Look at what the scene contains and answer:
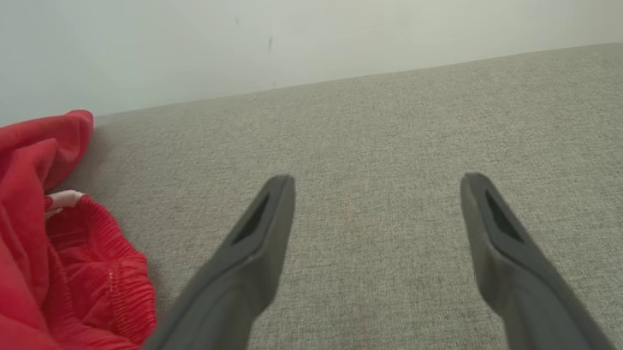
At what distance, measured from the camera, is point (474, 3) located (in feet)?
1.559

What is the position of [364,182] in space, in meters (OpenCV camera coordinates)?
(0.033, 0.005, 0.252)

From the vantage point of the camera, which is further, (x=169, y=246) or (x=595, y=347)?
(x=169, y=246)

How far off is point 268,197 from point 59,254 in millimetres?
189

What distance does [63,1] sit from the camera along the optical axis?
0.547 meters

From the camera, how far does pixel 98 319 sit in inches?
7.88

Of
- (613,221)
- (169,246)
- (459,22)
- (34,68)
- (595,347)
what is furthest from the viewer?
(34,68)

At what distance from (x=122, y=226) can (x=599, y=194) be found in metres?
0.273

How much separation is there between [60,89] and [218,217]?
482 mm

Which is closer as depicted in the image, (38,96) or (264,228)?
(264,228)

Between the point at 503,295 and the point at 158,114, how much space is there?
39.9 centimetres

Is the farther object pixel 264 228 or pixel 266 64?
pixel 266 64

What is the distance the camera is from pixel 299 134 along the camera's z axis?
1.036 feet

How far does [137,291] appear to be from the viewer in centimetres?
20.5

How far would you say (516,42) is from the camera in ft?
1.621

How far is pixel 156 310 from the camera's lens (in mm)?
218

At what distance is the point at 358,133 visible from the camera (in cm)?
30.0

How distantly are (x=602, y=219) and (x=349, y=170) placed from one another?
0.145 m

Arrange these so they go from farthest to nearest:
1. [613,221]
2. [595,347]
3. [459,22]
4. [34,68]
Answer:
[34,68]
[459,22]
[613,221]
[595,347]

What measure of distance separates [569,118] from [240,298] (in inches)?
10.48

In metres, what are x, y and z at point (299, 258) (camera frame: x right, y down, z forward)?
(-0.005, 0.042, 0.220)

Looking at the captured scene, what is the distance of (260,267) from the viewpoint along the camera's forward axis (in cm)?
8.8

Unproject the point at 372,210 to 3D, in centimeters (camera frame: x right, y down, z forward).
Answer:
(3.4, 2.0, 23.2)
